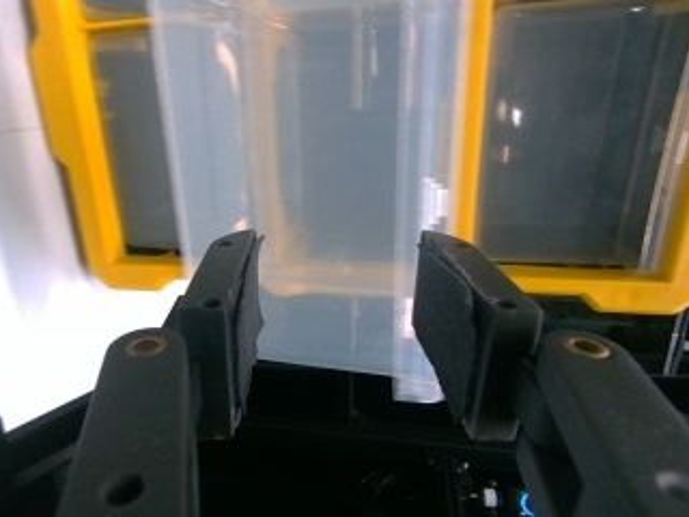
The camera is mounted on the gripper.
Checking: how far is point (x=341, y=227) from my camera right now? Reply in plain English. It's about 229 mm away.
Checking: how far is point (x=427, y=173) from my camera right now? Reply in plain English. It's about 216 mm away.
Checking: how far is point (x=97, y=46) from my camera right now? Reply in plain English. It's about 219 mm away.
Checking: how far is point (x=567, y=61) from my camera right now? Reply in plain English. It's about 204 mm away.
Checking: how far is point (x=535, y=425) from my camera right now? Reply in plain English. It's about 73 mm away.
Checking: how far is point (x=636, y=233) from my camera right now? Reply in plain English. It's about 224 mm away.
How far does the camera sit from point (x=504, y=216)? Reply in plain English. The depth is 230 mm.
